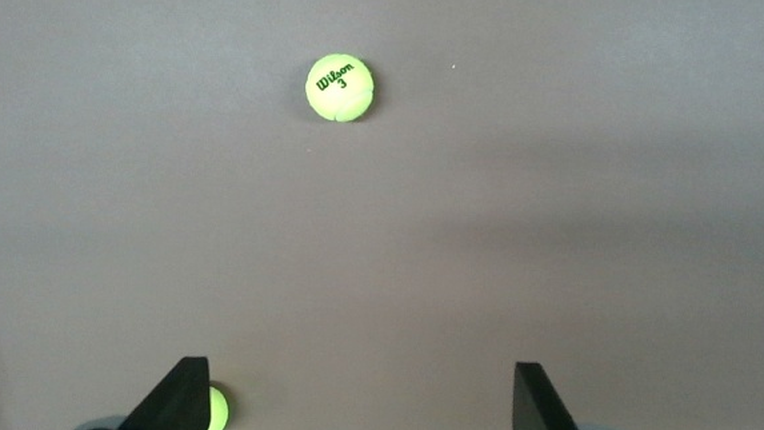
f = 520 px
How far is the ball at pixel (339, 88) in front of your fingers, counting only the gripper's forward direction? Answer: 35.9 cm ahead.
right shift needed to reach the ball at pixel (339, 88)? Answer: no
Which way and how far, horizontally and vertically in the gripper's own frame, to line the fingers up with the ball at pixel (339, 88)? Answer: The gripper should go 4.5 cm left and 13.6 cm up.
